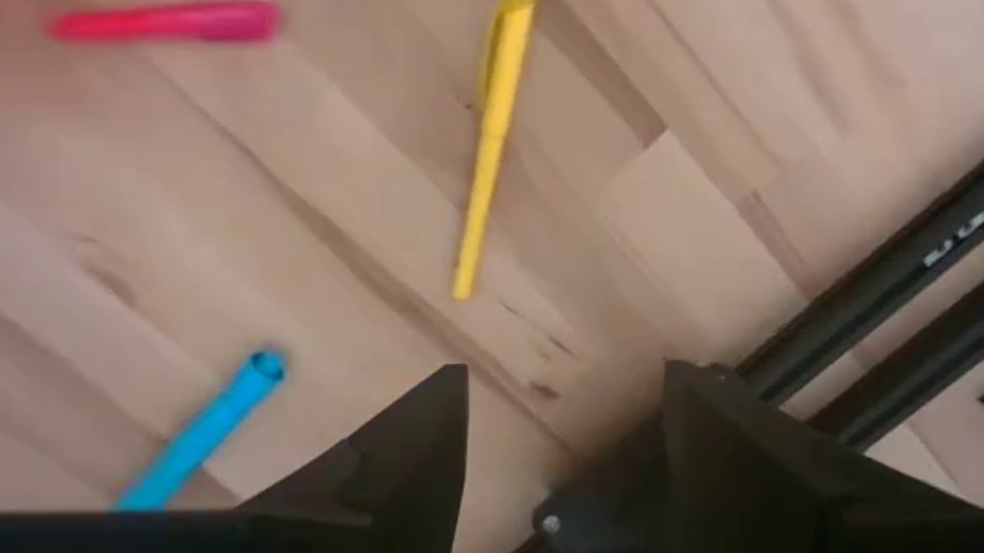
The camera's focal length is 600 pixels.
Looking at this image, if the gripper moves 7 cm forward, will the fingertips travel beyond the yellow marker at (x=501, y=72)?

no

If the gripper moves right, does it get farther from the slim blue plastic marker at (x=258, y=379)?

yes

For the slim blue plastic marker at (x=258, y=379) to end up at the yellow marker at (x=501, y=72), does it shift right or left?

right

